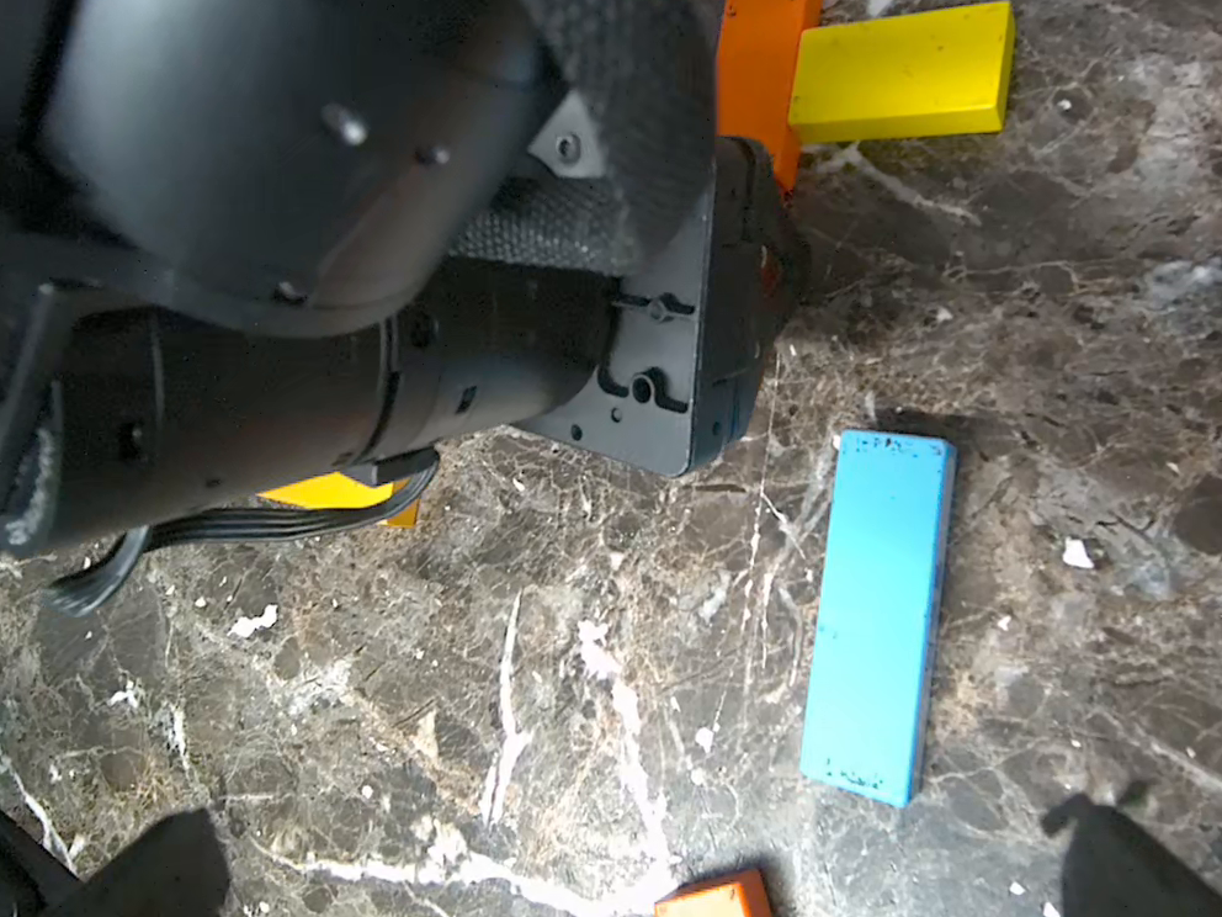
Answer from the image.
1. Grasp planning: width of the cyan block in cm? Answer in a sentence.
I'd estimate 2.9 cm.
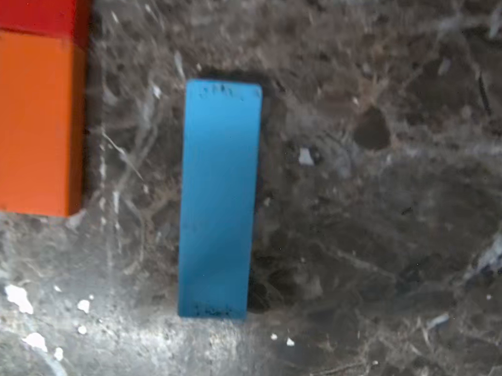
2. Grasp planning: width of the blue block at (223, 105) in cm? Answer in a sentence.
I'd estimate 2.8 cm.
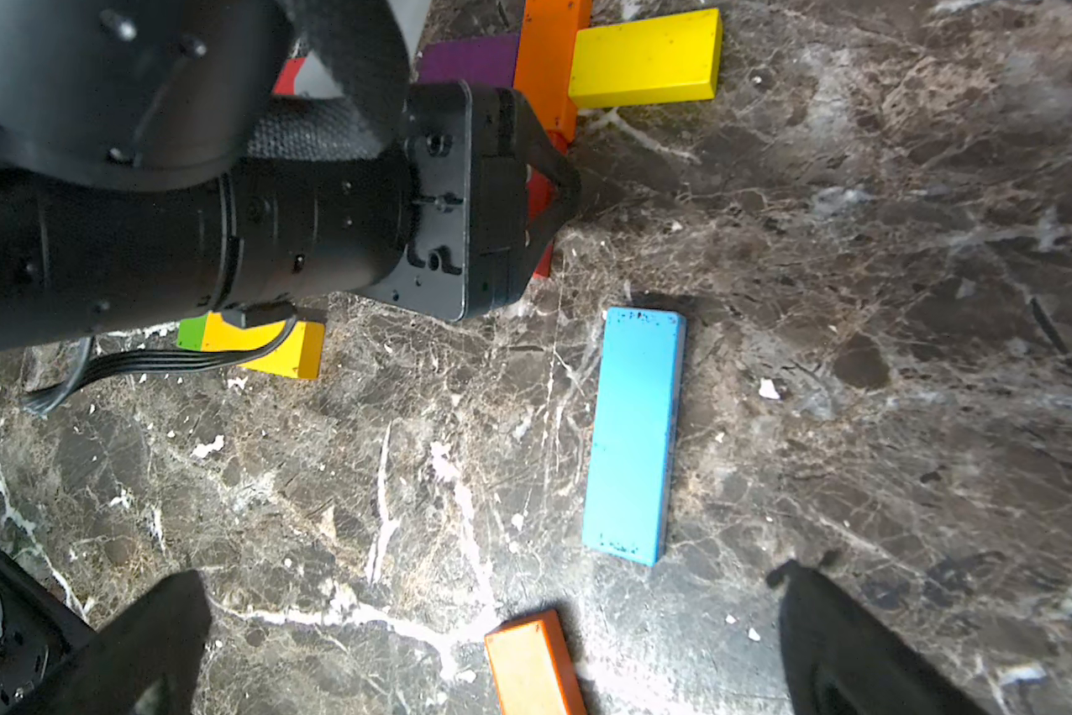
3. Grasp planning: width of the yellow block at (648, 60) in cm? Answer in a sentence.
I'd estimate 3.3 cm.
